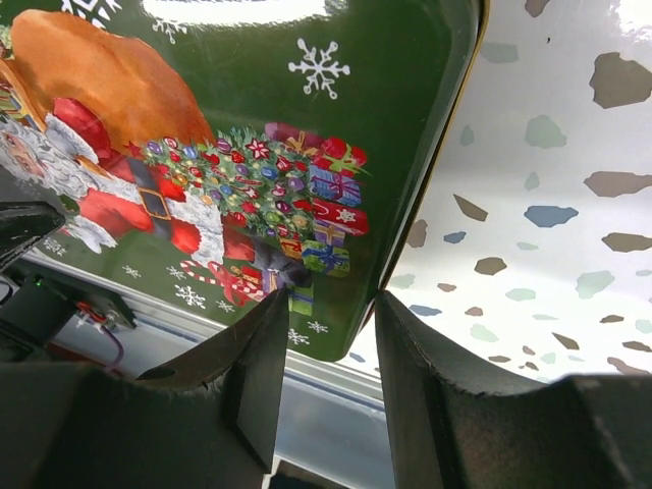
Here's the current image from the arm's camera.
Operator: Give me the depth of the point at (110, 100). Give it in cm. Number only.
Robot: 10.7
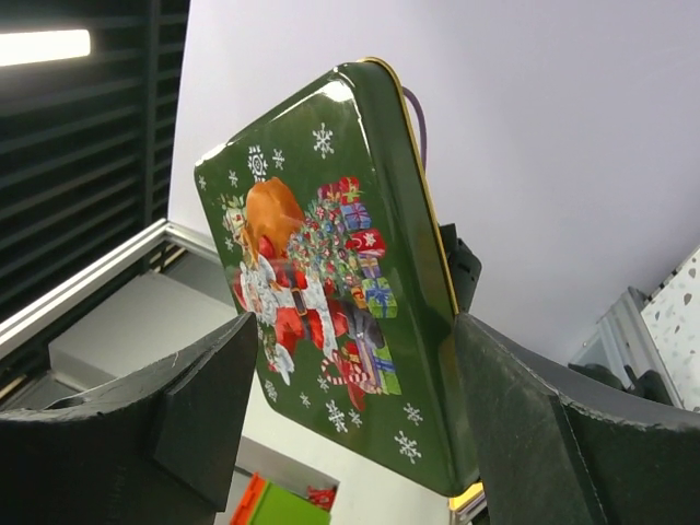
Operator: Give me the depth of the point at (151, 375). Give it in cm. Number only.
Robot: 8.9
